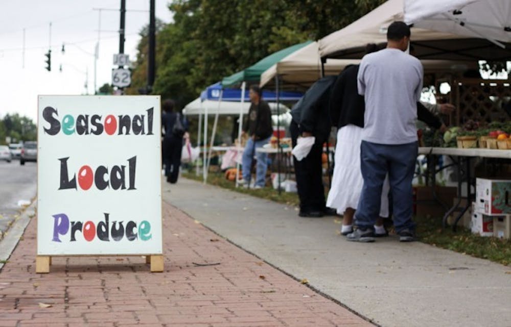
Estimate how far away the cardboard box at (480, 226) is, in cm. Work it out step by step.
Edge pixels: (481, 214), (481, 236)
True size ≈ 21.3 cm
Size in pixels = 236 - 214 = 22 px
Focal length ≈ 1030 px
Distance from the camera = focal length * true size / size in pixels = 1030 * 21.3 / 22 = 997.2 cm
